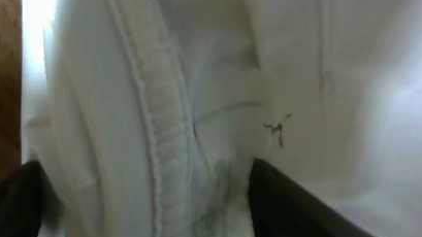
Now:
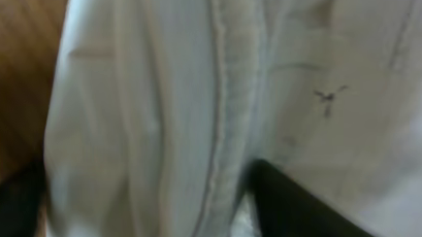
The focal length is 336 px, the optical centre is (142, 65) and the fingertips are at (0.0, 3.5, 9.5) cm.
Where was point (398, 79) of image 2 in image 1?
[332, 100]
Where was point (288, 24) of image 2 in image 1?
[214, 72]
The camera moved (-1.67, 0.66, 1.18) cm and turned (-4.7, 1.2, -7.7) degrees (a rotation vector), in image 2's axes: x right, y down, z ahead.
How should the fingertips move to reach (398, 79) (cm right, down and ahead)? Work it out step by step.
In image 1: (332, 100)
Lens distortion: small
With the camera's turn undone = (332, 100) rotated by (4.7, -1.2, 7.7) degrees = (317, 96)
Disparity in x = 317 - 398 = -81 px
Pixels from centre = 317 - 142 = 175 px
Depth = (focal length * move right - pixels from centre * move ahead) / disparity = (336 * (-1.67) - 175 * 1.18) / (-81) = (-561.12 - 206.5) / (-81) = -767.62 / (-81) = 9.5 cm
Right of the camera = (x - centre x) * depth / focal length = (398 - 142) * 9.5 / 336 = 7.2 cm
Down from the camera = (y - centre y) * depth / focal length = (79 - 65) * 9.5 / 336 = 0.4 cm
Offset = (right, down, depth) - fingertips = (7.2, 0.4, 9.5) - (0.0, 3.5, 9.5) = (7.2, -3.1, 0.0) cm
Between the fingers? no
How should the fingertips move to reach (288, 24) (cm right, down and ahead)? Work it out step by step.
In image 1: (214, 72)
Lens distortion: small
With the camera's turn undone = (214, 72) rotated by (4.7, -1.2, 7.7) degrees = (207, 54)
Disparity in x = 207 - 288 = -81 px
Pixels from centre = 207 - 142 = 65 px
Depth = (focal length * move right - pixels from centre * move ahead) / disparity = (336 * (-1.67) - 65 * 1.18) / (-81) = (-561.12 - 76.7) / (-81) = -637.82 / (-81) = 7.9 cm
Right of the camera = (x - centre x) * depth / focal length = (288 - 142) * 7.9 / 336 = 3.4 cm
Down from the camera = (y - centre y) * depth / focal length = (24 - 65) * 7.9 / 336 = -1.0 cm
Offset = (right, down, depth) - fingertips = (3.4, -1.0, 7.9) - (0.0, 3.5, 9.5) = (3.4, -4.5, -1.6) cm
Between the fingers? no
